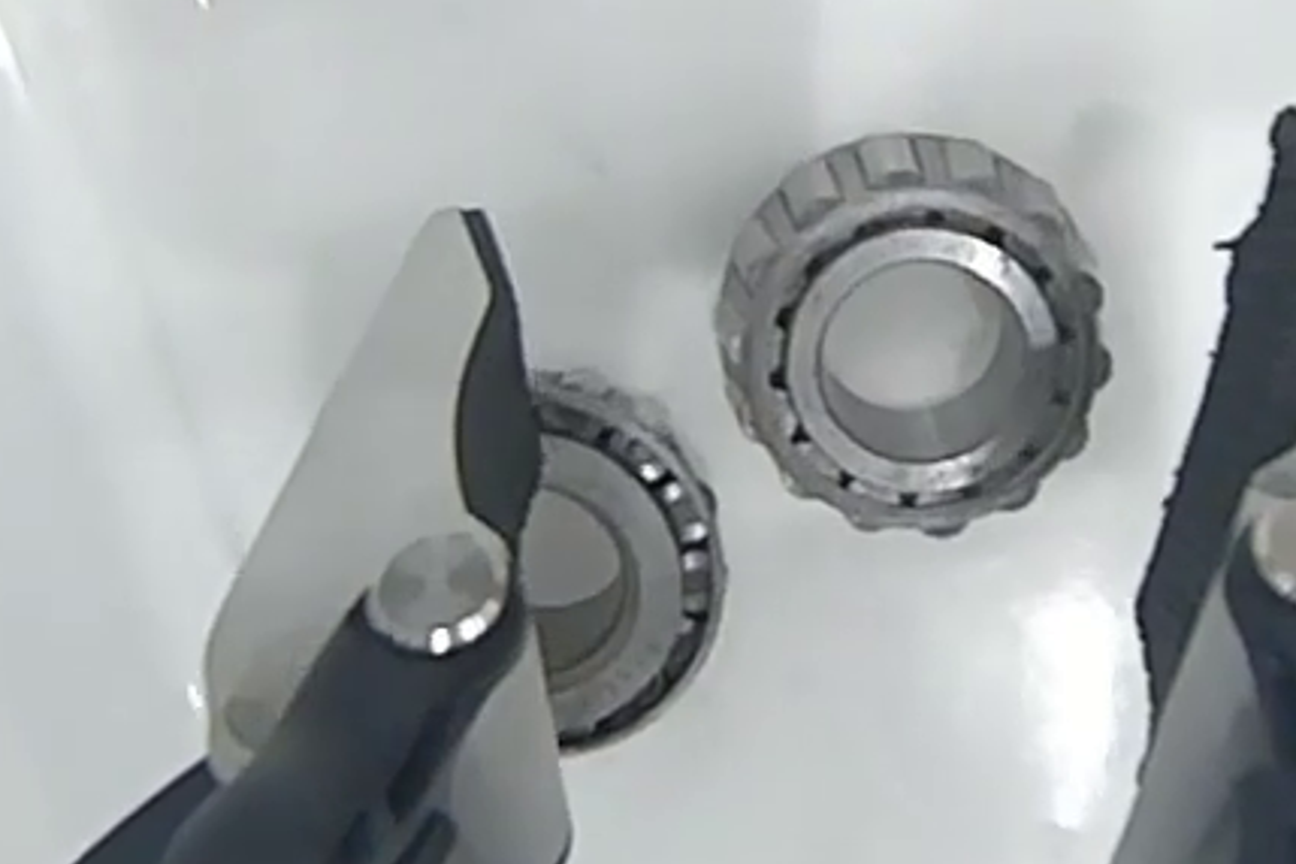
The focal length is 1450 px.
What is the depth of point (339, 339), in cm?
14.8
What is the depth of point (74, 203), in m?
0.144
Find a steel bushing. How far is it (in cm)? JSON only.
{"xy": [907, 312], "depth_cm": 14.8}
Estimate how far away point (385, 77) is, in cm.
14.3
